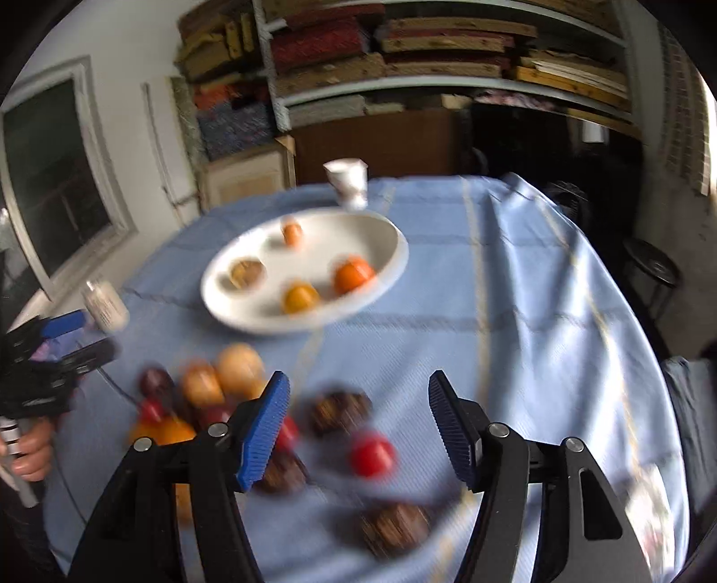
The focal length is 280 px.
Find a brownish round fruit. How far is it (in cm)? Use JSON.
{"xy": [200, 381], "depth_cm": 19.6}
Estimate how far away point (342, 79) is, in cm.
96.6
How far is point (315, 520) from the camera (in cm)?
14.0
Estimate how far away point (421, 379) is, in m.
0.217
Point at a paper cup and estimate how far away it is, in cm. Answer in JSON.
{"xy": [347, 175], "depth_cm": 46.9}
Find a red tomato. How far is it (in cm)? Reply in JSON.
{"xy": [372, 452], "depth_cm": 15.2}
